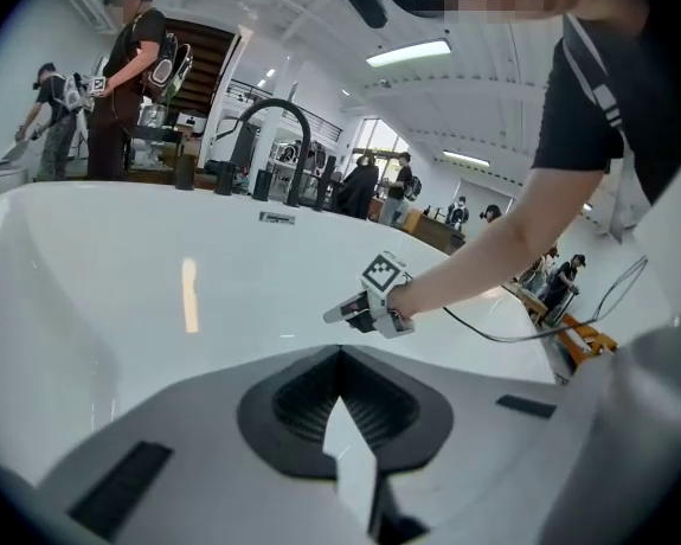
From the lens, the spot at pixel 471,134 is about 228.9 cm away.
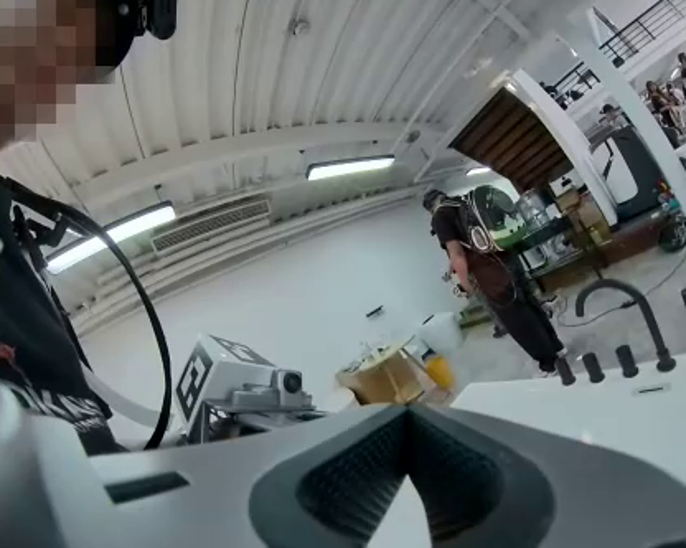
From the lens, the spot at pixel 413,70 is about 194.5 cm away.
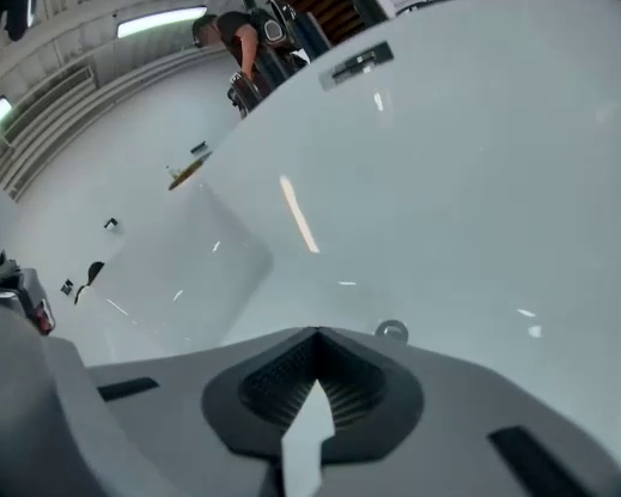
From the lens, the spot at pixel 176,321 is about 52.9 cm away.
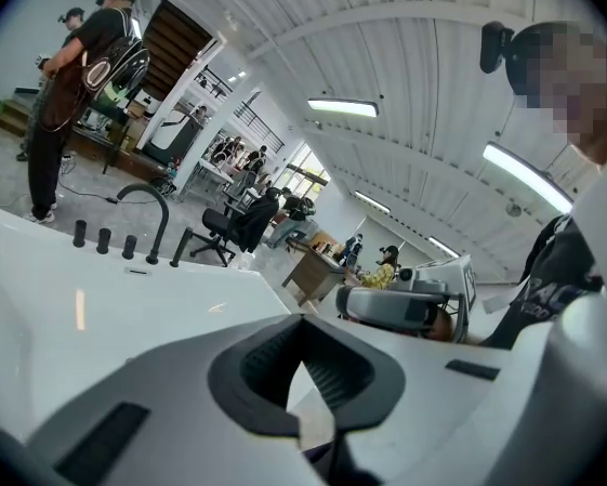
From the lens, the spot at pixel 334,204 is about 449.3 cm away.
